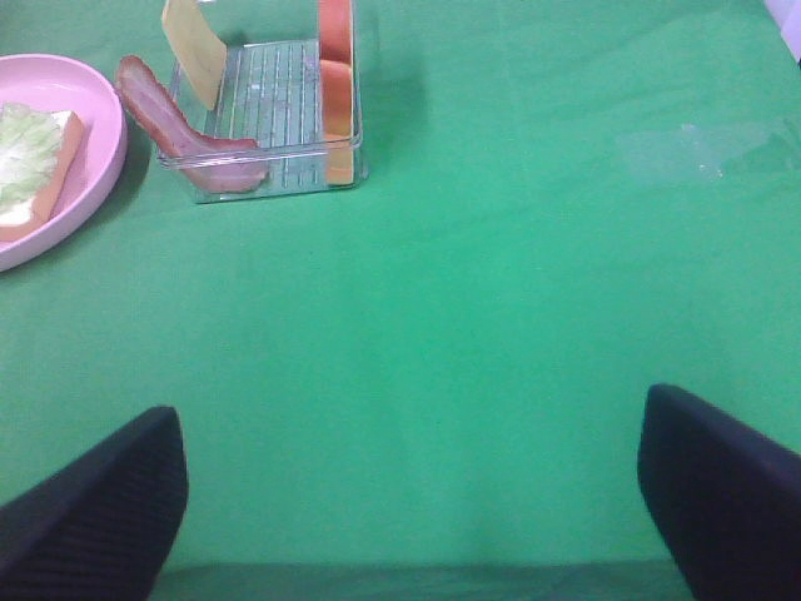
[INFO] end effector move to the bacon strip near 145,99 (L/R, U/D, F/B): Left: 15.0 centimetres / up: 3.6 centimetres / forward: 30.4 centimetres.
